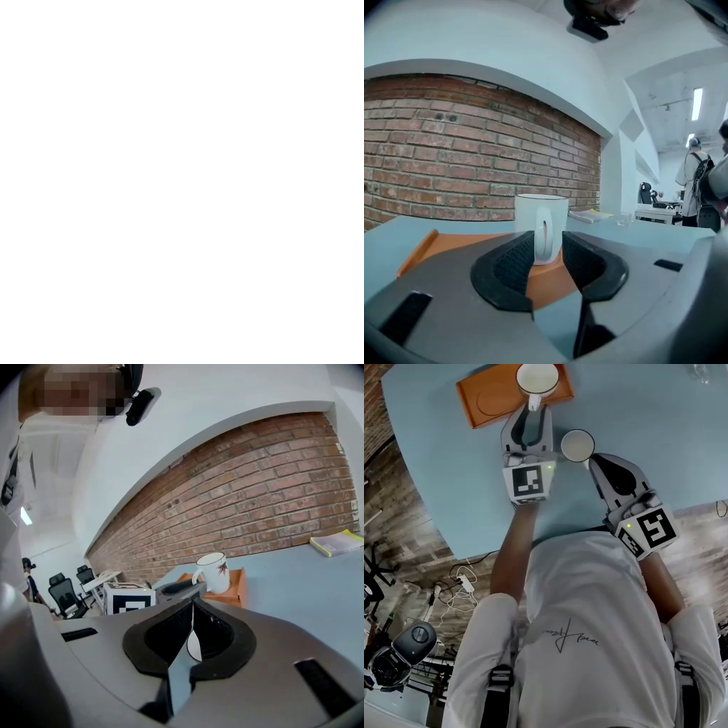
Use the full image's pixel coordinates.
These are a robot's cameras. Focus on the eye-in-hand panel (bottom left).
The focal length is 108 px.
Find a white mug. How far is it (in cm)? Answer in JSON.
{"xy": [214, 573], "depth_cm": 24.1}
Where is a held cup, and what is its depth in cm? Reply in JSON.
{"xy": [194, 645], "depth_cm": 20.2}
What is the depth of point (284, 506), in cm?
40.8
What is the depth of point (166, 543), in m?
0.839
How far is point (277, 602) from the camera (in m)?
0.225
